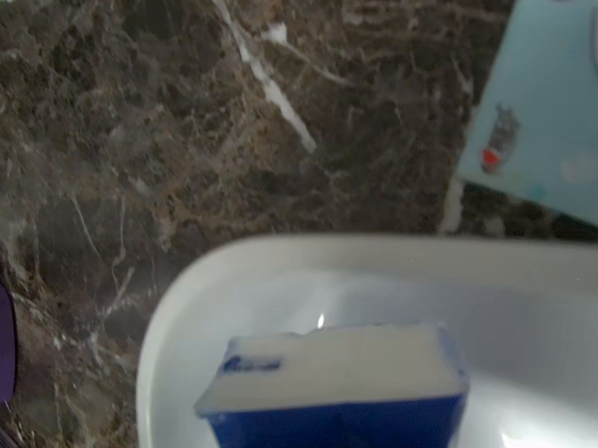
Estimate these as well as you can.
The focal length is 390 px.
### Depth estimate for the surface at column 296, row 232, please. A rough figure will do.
~15 cm.

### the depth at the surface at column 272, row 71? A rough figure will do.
~15 cm.

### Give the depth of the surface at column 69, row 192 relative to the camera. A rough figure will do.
~23 cm.

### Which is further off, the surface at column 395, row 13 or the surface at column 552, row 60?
The surface at column 395, row 13.

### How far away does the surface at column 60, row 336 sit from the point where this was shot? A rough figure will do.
~26 cm.

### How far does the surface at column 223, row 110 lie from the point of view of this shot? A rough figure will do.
~16 cm.

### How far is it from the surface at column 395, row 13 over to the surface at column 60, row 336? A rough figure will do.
~26 cm.

